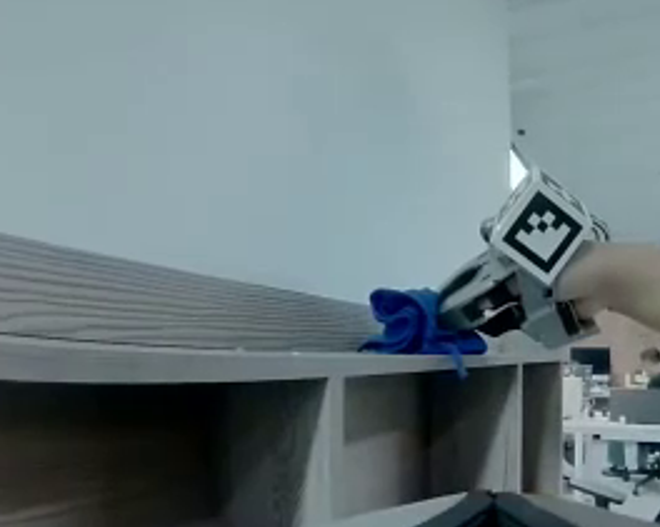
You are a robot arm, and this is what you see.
Of pixel (486,438) and the blue cloth seen at (416,325), nearest the camera position is the blue cloth seen at (416,325).
The distance from the camera to pixel (461,173) is 0.634 m.
Between pixel (331,390) and pixel (653,480), the one more in the foreground is pixel (331,390).
Of pixel (633,490) and pixel (528,370), the camera is farther from pixel (633,490).
Measured from the camera, pixel (346,88) is 0.438 m away.
distance from pixel (528,370) to the blue cloth seen at (416,325) is roughly 0.418 m
